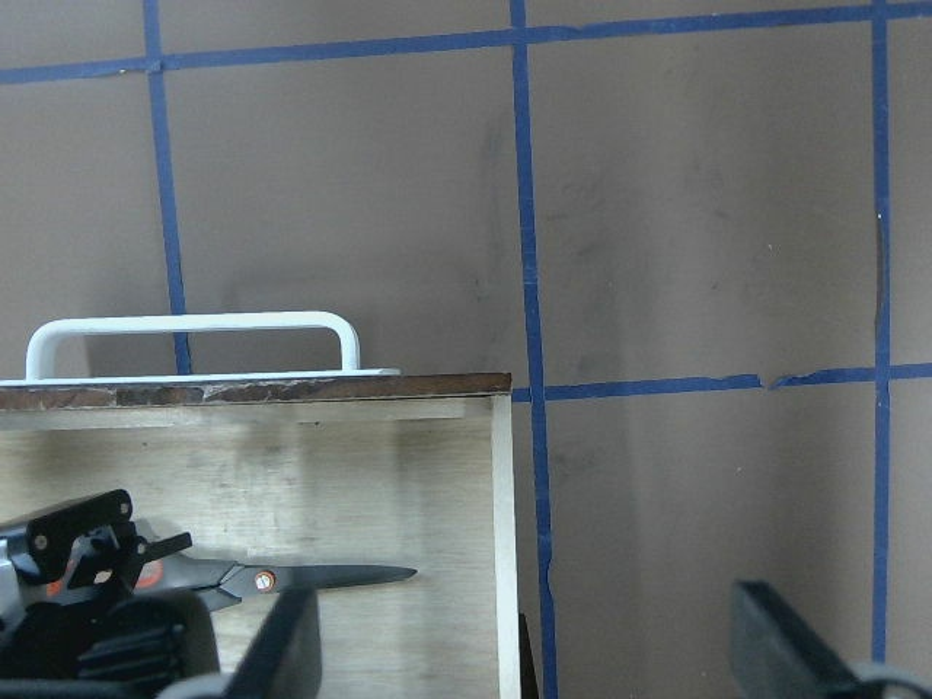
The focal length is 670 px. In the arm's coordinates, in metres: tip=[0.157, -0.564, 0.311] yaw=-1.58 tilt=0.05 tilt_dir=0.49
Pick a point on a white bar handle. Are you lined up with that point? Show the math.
White bar handle: at (44, 342)
Where the gripper would land: (503, 452)
Error right in the image ≈ -0.233 m
Error up in the image ≈ 0.057 m
Image right, in the arm's axes = (cos(yaw), sin(yaw)) = (cos(-1.58), sin(-1.58)) = (-0.009, -1.000)
Image up, in the arm's axes = (-sin(yaw), cos(yaw)) = (1.000, -0.009)
Move = error right × image right + error up × image up = -0.233 × (-0.009, -1.000) + 0.057 × (1.000, -0.009) = (0.059, 0.232) m
New position = tip + move = (0.157, -0.564) + (0.059, 0.232) = (0.216, -0.332) m
Length of the move = √(0.059² + 0.232²) = 0.239 m
Lined up (within 0.02 m)? 0.239 ≥ 0.02, so no
